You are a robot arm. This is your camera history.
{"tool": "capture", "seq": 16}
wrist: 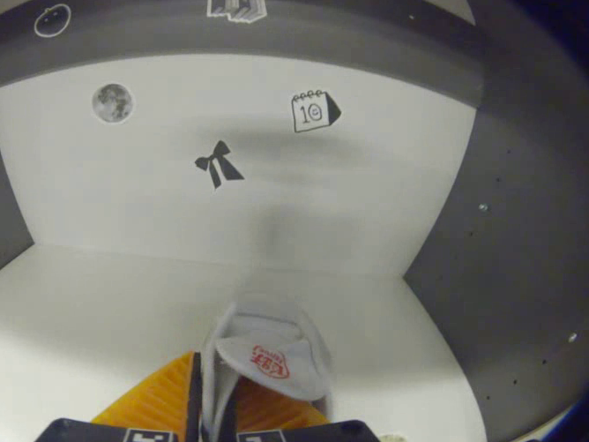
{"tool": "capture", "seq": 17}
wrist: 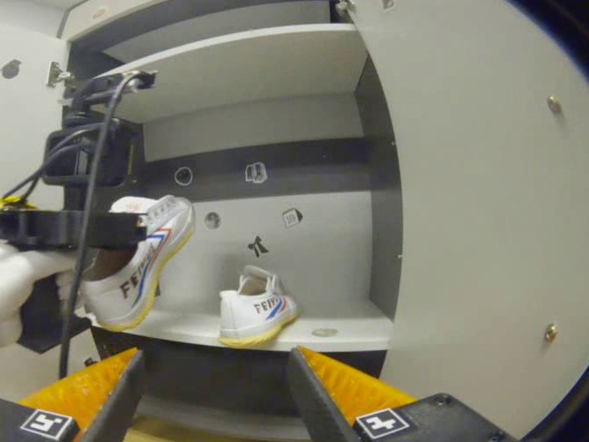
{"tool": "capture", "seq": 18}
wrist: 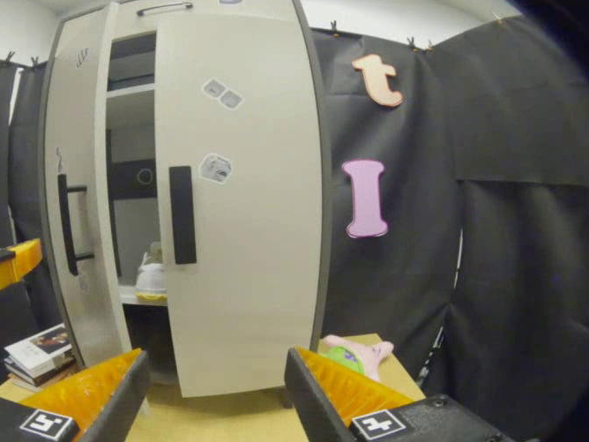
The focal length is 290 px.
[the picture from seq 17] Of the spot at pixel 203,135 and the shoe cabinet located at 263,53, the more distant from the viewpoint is the spot at pixel 203,135.
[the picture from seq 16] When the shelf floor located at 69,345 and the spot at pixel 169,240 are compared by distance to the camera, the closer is the shelf floor located at 69,345.
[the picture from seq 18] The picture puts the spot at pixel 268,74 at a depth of 39.4 cm.
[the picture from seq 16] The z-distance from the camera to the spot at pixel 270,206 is 27.3 cm.
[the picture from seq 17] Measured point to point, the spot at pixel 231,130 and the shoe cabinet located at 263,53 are 26.2 cm apart.
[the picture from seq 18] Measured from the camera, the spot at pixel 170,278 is 36.8 cm away.
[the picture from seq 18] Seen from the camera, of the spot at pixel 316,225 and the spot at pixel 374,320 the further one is the spot at pixel 374,320.
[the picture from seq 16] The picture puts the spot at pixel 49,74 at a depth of 15.3 cm.
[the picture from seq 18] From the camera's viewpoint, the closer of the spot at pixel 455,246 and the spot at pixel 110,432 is the spot at pixel 110,432.
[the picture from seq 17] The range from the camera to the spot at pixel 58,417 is 4.3 cm.
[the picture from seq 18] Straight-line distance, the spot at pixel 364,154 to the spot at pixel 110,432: 113.2 cm.
